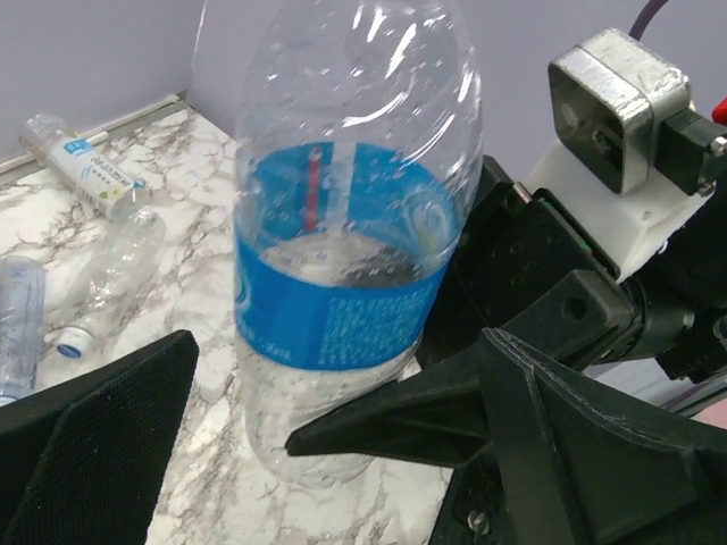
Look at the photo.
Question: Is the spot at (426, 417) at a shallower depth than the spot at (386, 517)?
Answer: yes

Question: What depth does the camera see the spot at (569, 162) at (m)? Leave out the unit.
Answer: 0.193

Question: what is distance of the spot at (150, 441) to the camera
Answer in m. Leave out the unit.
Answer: 0.116

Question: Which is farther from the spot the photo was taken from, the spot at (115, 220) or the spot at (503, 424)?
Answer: spot at (115, 220)

